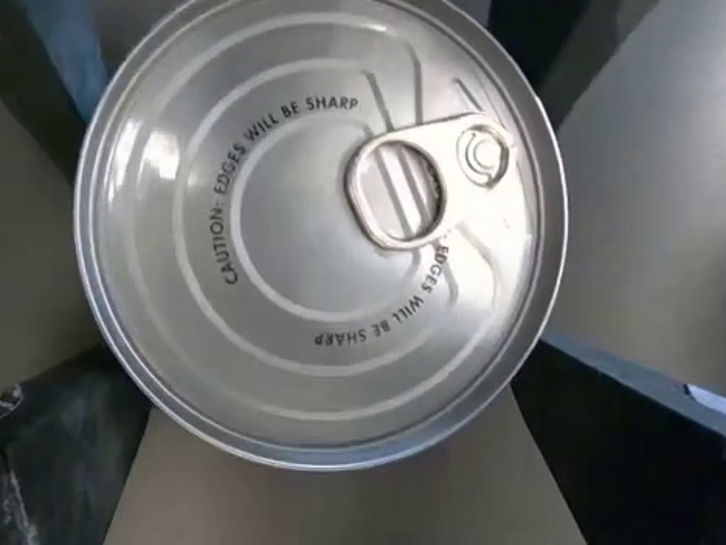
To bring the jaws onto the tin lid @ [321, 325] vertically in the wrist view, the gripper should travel 2.0 centimetres up.
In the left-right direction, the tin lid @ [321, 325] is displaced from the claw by 0.7 centimetres left.
